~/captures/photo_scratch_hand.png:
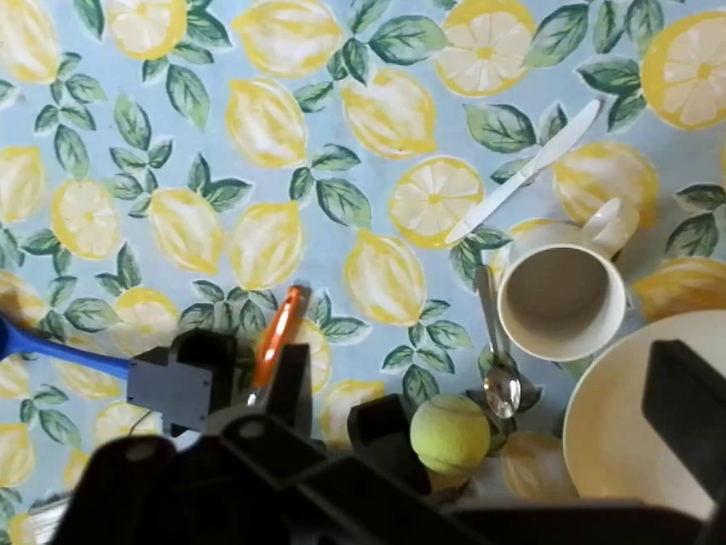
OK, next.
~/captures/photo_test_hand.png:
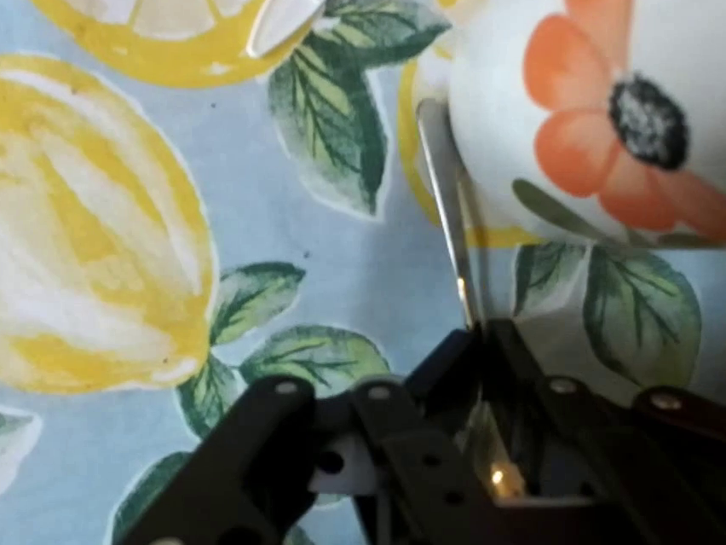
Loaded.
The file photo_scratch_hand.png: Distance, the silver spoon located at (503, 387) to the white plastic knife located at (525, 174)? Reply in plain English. Straight line: 176 millimeters.
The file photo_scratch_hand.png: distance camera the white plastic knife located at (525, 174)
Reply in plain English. About 493 millimeters from the camera.
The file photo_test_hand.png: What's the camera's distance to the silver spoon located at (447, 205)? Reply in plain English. 168 millimeters or so.
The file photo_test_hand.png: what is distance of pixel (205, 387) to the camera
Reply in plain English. The depth is 156 millimeters.
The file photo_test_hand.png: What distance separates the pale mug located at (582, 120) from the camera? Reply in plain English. That's 106 millimeters.
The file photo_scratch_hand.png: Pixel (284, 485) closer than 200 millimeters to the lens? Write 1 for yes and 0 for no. 1
